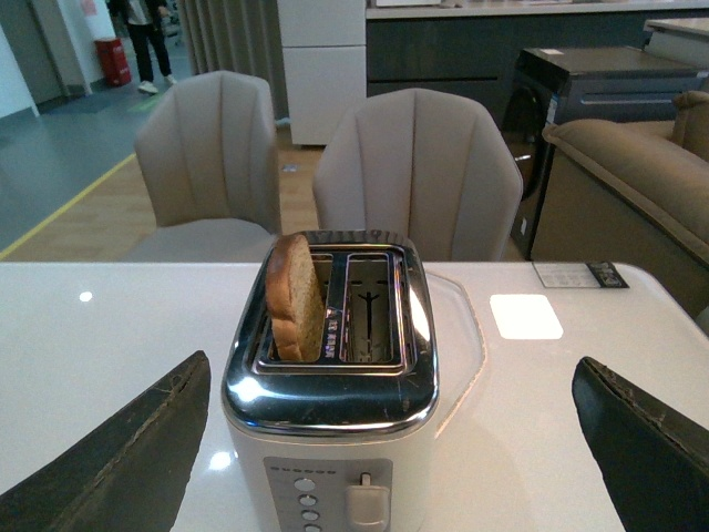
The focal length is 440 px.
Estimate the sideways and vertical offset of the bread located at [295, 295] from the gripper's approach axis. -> The alignment correction needed for the bread located at [295, 295] in the gripper frame is 5.5 cm to the left and 11.7 cm down.
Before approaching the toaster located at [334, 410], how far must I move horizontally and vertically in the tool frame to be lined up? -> It's 2.1 cm to the left and 14.3 cm down.
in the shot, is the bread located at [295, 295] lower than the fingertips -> No.
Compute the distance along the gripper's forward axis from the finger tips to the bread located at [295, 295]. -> I'd say 21.0 cm.
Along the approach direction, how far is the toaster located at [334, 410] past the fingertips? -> About 11.9 cm along the axis.
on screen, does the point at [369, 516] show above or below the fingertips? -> In the image, the point at [369, 516] is below the fingertips.
